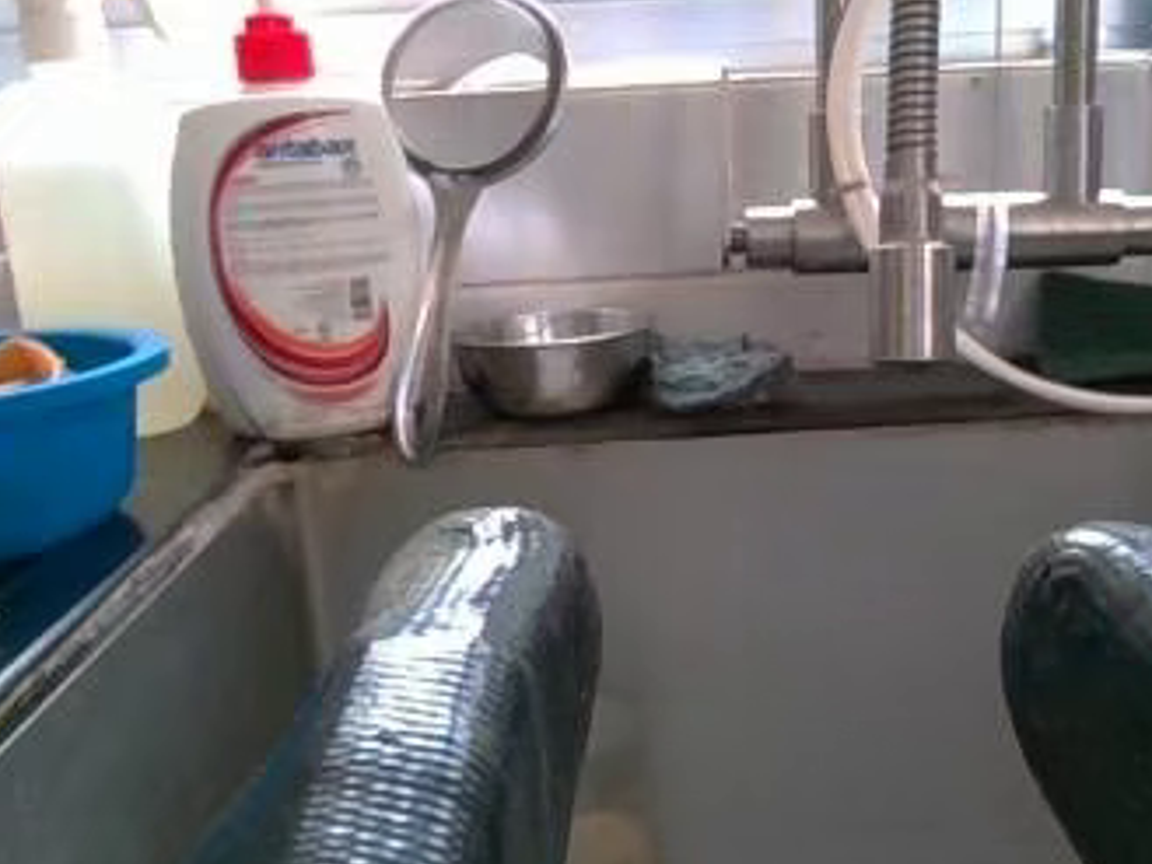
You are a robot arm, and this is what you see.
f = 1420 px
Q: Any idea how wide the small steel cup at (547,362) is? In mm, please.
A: 77
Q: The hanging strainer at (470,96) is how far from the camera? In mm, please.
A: 565
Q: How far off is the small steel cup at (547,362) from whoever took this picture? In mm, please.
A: 552
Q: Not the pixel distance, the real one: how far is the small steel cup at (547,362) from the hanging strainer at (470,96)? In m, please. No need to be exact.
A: 0.11
